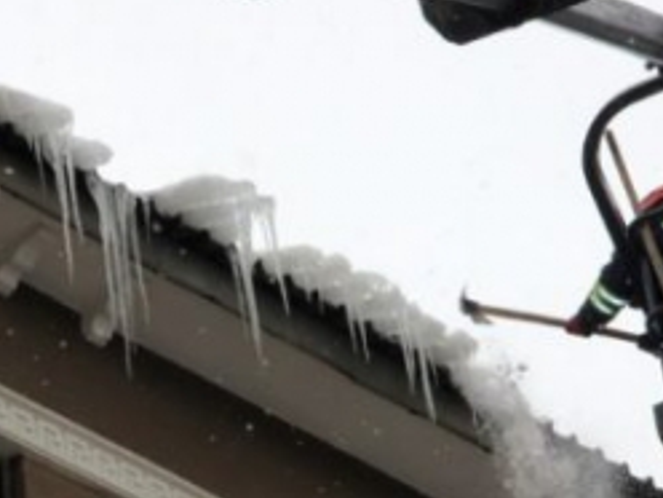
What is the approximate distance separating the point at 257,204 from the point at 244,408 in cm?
109

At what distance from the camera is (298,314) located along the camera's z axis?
77.5 feet

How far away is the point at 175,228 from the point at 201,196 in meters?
0.21

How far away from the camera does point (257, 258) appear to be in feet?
76.4

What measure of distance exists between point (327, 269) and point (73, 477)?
1524 millimetres

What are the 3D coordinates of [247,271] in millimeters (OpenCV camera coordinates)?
(-348, 94, 23185)

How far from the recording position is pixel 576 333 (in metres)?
22.2

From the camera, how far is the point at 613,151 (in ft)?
71.0

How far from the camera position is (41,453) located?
22.8 meters

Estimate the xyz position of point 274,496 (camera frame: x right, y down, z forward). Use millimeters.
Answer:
(-245, 1054, 23931)

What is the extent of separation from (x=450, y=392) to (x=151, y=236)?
6.83ft

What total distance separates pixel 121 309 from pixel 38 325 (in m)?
0.35

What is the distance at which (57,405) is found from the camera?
75.2ft

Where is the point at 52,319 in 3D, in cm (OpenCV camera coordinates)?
(-115, 29, 2305)

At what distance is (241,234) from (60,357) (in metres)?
0.92

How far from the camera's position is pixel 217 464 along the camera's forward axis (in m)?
23.6

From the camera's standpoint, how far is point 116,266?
2282 centimetres

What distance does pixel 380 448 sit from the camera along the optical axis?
962 inches
